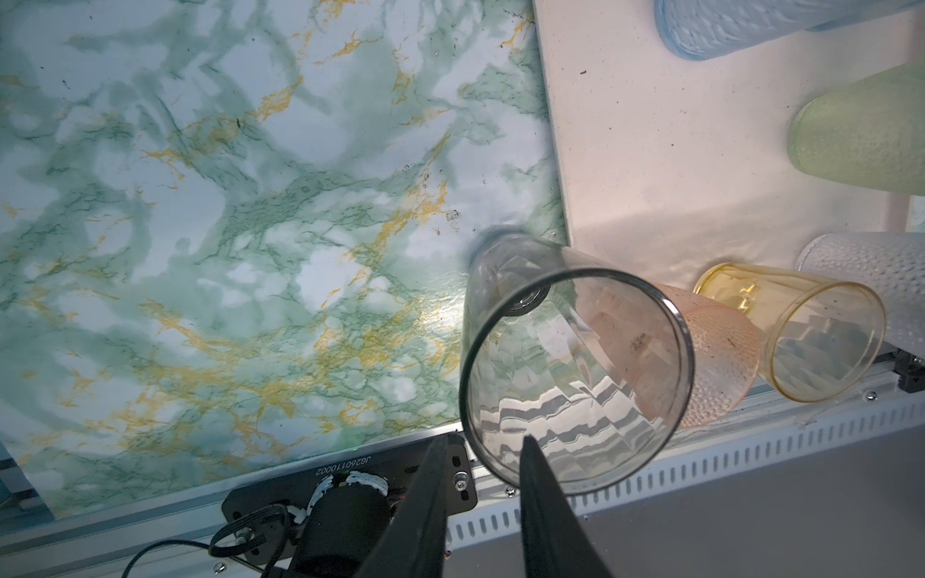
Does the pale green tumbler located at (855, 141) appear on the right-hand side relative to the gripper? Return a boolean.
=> true
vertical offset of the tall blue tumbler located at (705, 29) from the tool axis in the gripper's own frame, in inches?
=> up 4.8 inches
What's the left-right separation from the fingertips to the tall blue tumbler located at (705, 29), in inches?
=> right 5.1 inches
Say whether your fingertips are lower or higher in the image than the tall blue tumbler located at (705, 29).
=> lower
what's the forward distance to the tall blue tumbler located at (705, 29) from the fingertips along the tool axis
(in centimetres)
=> around 16.0 centimetres
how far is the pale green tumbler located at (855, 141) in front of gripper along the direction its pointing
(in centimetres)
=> around 14.4 centimetres
